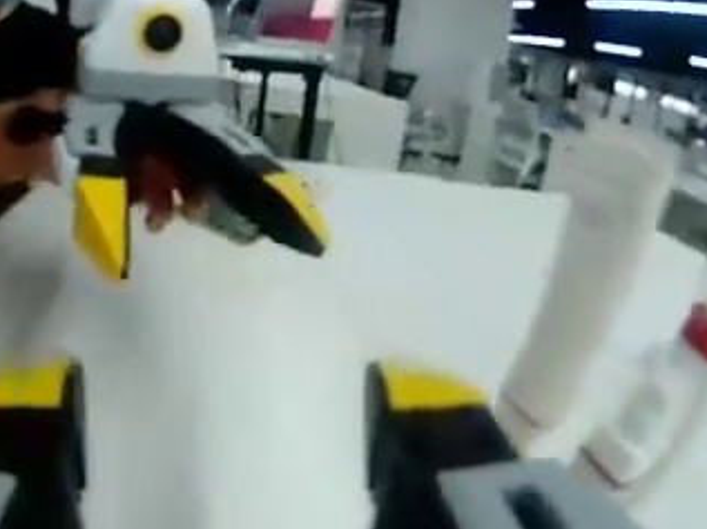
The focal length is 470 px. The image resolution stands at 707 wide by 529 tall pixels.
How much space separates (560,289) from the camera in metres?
0.23

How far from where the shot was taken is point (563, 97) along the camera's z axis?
17.560 ft

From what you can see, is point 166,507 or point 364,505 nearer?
point 166,507

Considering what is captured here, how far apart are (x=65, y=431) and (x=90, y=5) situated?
233 mm

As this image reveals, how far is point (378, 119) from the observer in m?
2.24

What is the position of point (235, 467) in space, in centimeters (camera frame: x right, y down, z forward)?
(-5.2, 10.5, 21.7)

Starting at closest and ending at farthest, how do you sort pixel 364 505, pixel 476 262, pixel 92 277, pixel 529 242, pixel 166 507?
pixel 166 507, pixel 364 505, pixel 92 277, pixel 476 262, pixel 529 242

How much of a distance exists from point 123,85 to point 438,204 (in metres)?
0.58

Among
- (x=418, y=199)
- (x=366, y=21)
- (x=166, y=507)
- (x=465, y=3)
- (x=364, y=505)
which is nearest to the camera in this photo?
(x=166, y=507)

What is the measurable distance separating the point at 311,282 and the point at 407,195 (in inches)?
14.56

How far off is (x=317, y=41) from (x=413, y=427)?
2.849ft

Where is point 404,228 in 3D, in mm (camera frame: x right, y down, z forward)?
(66, -44, 604)

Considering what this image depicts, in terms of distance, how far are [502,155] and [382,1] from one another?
9.580ft

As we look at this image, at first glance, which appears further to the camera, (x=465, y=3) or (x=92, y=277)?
(x=465, y=3)

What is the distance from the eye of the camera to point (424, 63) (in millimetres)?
4645

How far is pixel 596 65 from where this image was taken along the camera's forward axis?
4940mm

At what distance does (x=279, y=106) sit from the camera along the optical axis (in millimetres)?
2119

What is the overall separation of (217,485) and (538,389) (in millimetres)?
169

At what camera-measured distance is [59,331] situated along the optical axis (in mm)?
258

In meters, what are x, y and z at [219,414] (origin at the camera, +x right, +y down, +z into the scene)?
(-0.069, 0.086, 0.247)

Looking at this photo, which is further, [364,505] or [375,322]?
[375,322]

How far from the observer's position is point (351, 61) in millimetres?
5165

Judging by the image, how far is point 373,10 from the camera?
5217 mm
